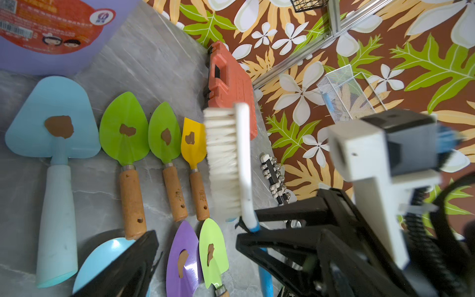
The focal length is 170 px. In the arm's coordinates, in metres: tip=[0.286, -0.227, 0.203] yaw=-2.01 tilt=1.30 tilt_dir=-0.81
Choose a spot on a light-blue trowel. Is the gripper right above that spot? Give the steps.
Light-blue trowel: pixel (52, 103)
Where the gripper would land: (102, 261)
Offset right in the picture: about -0.115 m
Offset up in the picture: about 0.133 m
Picture right, in the arm's axes = (cos(yaw), sin(yaw)) = (cos(-2.01), sin(-2.01)) = (-0.425, -0.905)
Picture up, in the arm's axes = (-sin(yaw), cos(yaw)) = (0.905, -0.425)
Move = offset right * picture right + offset up * picture up = -0.115 * (-0.425, -0.905) + 0.133 * (0.905, -0.425) = (0.169, 0.048) m
Target = tip + move = (0.286, -0.227) + (0.169, 0.048) = (0.455, -0.179) m
Distance to move = sqrt(0.169^2 + 0.048^2) = 0.176 m
Lined up (within 0.02 m)? 0.176 >= 0.02, so no
